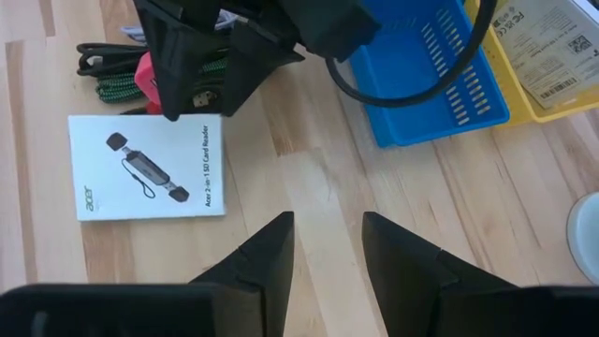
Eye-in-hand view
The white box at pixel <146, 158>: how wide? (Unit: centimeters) 11.5 cm.
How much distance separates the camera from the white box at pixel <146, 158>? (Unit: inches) 9.6 in.
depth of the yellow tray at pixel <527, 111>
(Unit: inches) 10.7 in.
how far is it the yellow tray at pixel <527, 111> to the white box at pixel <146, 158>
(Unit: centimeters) 33.2 cm.
